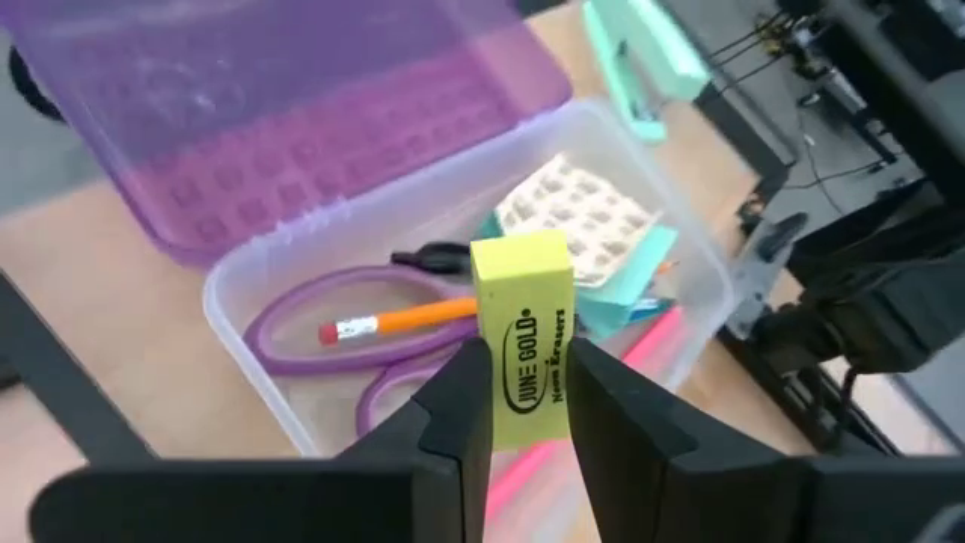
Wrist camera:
Operator: I need the width of the yellow eraser. Answer in centimetres.
Robot: 1.7 cm
Operator: Of the two, the orange pencil at pixel [397, 322] and the yellow eraser, which is closest to the camera?
Robot: the yellow eraser
